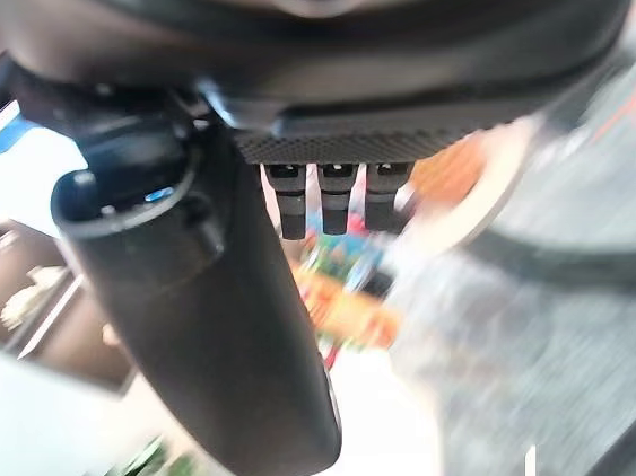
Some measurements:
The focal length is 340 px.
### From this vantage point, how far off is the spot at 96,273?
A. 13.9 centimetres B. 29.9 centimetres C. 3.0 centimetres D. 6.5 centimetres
D. 6.5 centimetres

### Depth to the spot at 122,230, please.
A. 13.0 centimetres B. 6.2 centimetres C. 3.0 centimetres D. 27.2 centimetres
B. 6.2 centimetres

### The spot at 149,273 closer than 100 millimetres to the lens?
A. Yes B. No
A. Yes

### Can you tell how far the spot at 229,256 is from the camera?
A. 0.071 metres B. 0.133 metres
A. 0.071 metres

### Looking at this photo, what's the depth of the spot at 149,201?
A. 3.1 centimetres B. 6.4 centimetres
B. 6.4 centimetres

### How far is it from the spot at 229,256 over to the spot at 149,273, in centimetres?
1.6 centimetres

